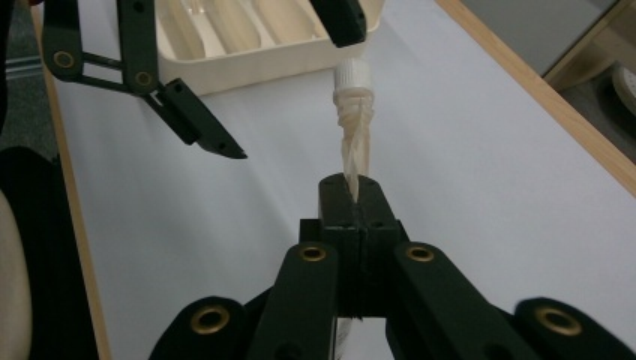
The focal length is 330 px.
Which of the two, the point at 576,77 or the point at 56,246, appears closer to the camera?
the point at 56,246

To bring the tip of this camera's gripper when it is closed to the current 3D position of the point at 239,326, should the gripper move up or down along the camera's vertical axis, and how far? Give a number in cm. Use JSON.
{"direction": "down", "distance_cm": 1.9}

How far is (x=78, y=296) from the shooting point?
233 millimetres

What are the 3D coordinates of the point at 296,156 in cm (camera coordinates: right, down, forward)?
(-1.9, -2.1, 29.6)

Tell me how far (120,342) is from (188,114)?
15.9 cm

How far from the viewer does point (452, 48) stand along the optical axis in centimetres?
44.5

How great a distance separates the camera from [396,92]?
1.221 ft

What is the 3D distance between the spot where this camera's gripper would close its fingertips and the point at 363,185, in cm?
1.0

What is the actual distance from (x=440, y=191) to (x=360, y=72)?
218 millimetres

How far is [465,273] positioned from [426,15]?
385 millimetres

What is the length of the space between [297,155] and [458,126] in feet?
0.62

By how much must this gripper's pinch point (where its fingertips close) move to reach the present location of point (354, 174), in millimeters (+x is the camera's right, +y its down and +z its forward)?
(5, -8, 7)

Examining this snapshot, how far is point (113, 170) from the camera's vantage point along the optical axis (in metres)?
0.26

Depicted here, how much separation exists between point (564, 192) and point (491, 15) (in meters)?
1.40

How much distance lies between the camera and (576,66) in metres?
1.39

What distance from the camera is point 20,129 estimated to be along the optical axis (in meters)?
0.99

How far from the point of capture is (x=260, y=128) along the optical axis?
1.004 feet

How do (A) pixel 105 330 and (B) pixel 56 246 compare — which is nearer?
(A) pixel 105 330

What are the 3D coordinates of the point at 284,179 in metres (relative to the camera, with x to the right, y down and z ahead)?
(-0.029, 0.000, 0.282)

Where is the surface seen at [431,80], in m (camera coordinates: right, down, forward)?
(0.139, -0.121, 0.397)

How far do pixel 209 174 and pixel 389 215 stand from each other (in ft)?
0.70

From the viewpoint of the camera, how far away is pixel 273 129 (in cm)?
30.8

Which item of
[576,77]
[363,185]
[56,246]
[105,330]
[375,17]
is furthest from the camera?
[576,77]

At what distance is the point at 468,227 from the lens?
0.29 m

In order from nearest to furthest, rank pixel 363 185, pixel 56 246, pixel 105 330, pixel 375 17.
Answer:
pixel 363 185 < pixel 105 330 < pixel 56 246 < pixel 375 17

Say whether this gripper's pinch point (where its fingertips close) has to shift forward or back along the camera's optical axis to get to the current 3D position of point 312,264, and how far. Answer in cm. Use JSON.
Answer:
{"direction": "back", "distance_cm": 4.2}
